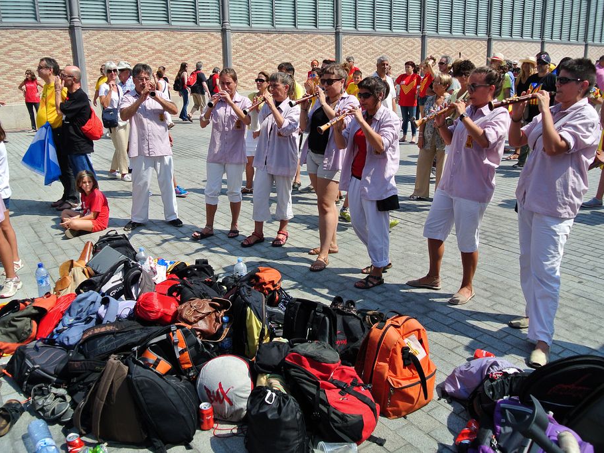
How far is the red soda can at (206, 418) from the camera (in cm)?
347.3
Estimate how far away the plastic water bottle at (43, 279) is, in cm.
541.4
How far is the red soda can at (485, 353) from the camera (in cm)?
407.8
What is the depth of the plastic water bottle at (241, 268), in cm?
566.8
